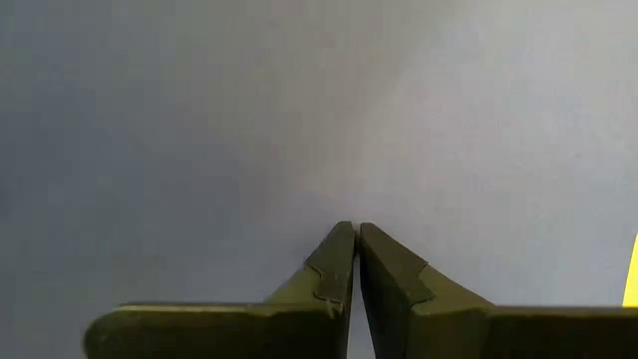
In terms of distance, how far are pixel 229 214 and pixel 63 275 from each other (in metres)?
0.048

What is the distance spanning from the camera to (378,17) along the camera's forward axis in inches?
4.24

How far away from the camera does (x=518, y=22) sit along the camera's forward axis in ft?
0.389

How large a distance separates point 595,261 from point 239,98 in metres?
0.147

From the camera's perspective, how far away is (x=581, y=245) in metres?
0.125

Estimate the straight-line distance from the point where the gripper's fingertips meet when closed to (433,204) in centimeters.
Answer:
3.1

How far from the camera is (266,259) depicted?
101mm

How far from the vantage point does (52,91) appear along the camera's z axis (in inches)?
3.52

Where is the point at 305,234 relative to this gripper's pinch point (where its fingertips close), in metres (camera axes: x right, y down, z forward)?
(-0.015, -0.002, -0.006)

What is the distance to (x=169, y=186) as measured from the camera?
0.314 feet

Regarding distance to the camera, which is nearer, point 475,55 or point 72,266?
point 72,266

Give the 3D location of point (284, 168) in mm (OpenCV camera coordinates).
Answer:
(-12, -5, 102)

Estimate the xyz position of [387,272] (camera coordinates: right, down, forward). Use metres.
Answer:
(0.014, 0.020, 0.071)

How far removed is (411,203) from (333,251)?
4.2 centimetres

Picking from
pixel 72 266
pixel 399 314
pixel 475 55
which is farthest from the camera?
pixel 475 55

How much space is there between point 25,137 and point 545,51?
174mm

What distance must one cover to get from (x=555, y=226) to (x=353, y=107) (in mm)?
91

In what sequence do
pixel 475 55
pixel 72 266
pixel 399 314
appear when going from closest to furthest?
pixel 399 314 → pixel 72 266 → pixel 475 55

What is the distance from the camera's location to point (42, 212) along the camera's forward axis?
89 millimetres

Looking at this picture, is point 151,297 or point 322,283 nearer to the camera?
point 322,283

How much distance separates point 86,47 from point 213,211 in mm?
59

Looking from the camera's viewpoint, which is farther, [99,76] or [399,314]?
[99,76]

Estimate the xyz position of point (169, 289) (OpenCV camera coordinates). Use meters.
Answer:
(-0.045, 0.032, 0.095)

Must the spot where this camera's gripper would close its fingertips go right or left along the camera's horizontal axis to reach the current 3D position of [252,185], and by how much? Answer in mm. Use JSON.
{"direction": "left", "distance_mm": 31}

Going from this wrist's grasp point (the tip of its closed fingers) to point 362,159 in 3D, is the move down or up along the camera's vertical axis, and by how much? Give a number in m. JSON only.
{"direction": "up", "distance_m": 0.027}

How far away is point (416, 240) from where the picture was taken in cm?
11.1

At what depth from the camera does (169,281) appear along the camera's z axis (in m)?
0.095
